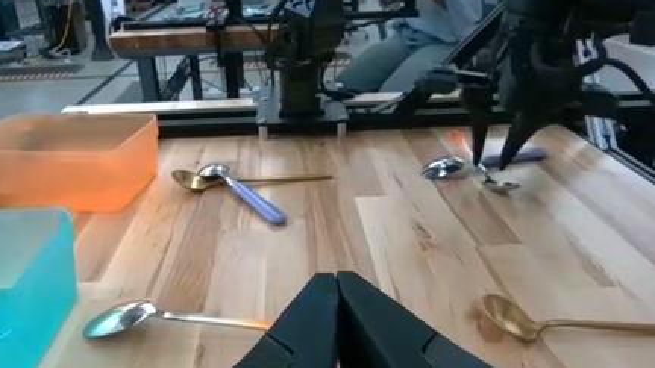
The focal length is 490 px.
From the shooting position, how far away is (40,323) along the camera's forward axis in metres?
0.296

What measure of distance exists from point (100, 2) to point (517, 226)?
5219 mm

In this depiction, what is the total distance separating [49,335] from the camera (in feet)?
1.021

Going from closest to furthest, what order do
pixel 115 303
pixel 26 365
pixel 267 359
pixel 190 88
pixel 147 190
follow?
pixel 267 359
pixel 26 365
pixel 115 303
pixel 147 190
pixel 190 88

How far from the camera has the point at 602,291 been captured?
0.369 meters

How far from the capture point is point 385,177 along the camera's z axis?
55.2cm

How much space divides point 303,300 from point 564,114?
70.2 cm

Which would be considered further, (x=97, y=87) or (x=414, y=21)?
(x=97, y=87)

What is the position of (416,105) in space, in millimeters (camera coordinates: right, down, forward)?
(121, -108, 694)

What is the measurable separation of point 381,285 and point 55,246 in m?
0.234

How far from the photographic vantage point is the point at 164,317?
337 mm

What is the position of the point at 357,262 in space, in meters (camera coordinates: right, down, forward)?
(0.024, 0.065, 0.404)

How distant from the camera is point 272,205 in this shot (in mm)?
481

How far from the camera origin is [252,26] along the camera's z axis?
1.615 m

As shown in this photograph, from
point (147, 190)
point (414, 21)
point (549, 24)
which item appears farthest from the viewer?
point (414, 21)

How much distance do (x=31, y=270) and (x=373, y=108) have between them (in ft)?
1.662

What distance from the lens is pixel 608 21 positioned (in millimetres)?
416

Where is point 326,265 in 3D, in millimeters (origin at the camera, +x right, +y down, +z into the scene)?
(-1, 67, 399)

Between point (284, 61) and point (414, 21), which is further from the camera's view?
point (414, 21)

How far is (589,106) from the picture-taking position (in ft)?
1.552

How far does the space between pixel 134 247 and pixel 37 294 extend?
0.430 feet

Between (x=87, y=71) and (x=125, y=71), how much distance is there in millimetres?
478
